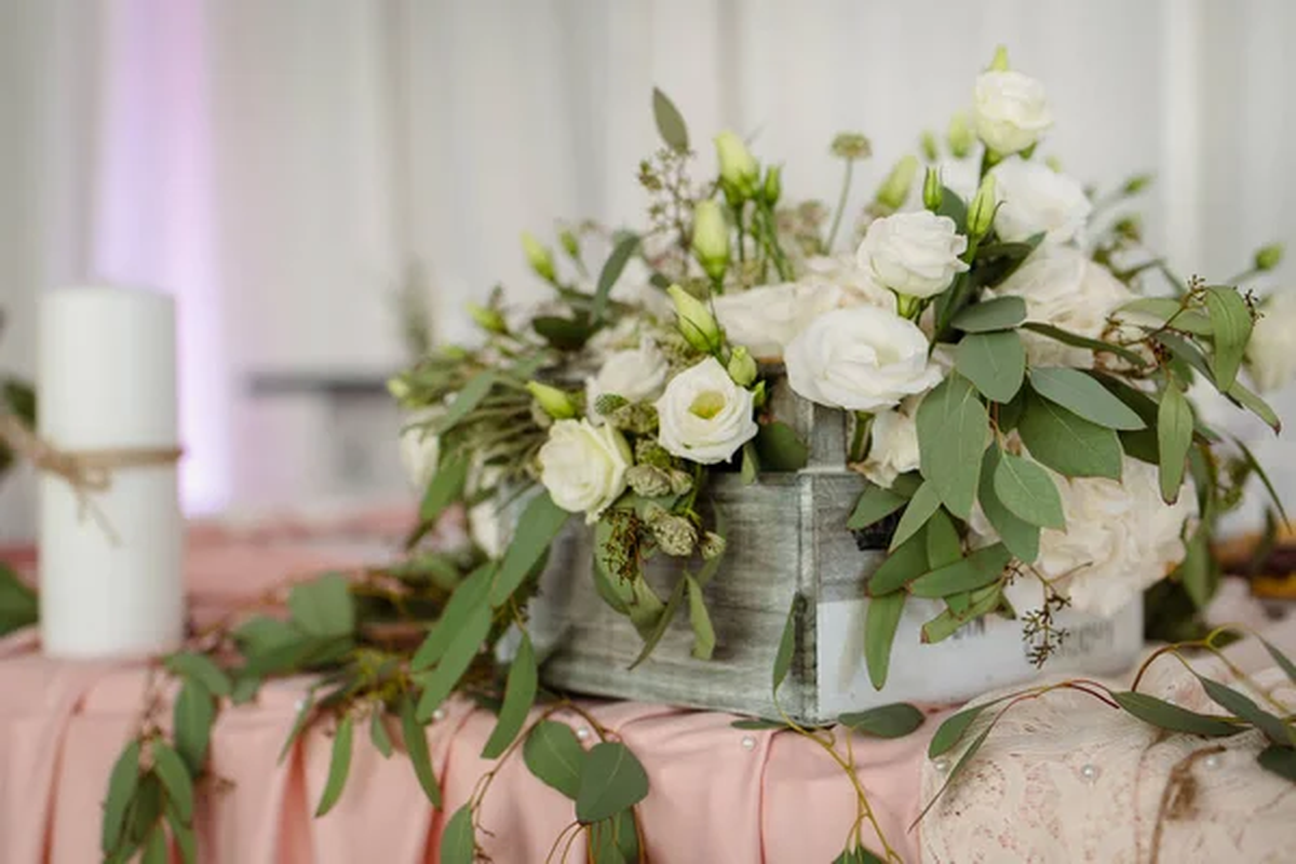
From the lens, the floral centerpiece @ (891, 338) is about 71.2 cm away.
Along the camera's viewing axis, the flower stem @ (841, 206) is 84.2 cm out.
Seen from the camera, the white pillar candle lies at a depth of 94.3 cm.
